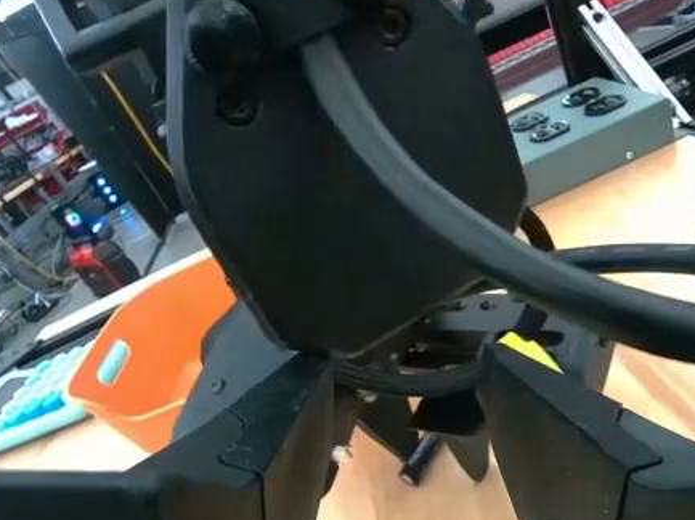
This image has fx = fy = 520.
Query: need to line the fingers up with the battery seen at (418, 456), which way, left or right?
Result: right
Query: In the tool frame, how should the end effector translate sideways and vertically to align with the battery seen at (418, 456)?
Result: 1 inch to the right; 5 inches down
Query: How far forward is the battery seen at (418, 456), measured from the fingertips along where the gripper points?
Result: 4 inches
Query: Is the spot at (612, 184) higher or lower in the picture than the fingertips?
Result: higher
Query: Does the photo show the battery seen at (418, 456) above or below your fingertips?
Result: below
